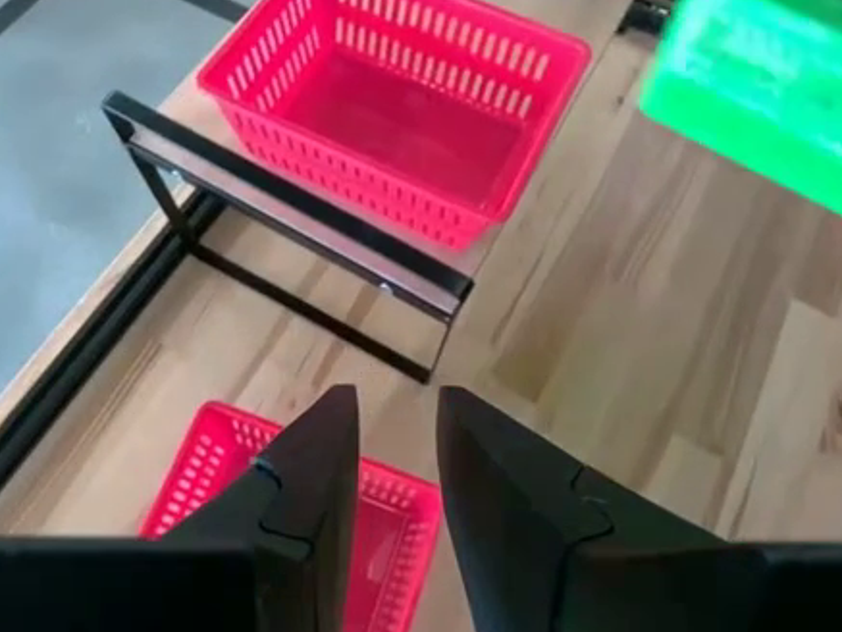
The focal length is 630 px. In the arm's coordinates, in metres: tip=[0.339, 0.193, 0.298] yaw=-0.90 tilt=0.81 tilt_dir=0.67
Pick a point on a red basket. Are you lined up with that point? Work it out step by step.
Red basket: at (392, 89)
Where the gripper would land, going straight down: (370, 558)
Gap right in the picture ≈ 0.013 m
Gap up in the picture ≈ 0.236 m
Picture right, in the arm's axes = (cos(yaw), sin(yaw)) = (cos(-0.90), sin(-0.90)) = (0.622, -0.783)
Picture up, in the arm's axes = (-sin(yaw), cos(yaw)) = (0.783, 0.622)
Move = gap right × picture right + gap up × picture up = 0.013 × (0.622, -0.783) + 0.236 × (0.783, 0.622) = (0.193, 0.137) m
Target = tip + move = (0.339, 0.193) + (0.193, 0.137) = (0.532, 0.330) m
Distance to move = √(0.193² + 0.137²) = 0.237 m
Lined up (within 0.02 m)? 0.237 ≥ 0.02, so no
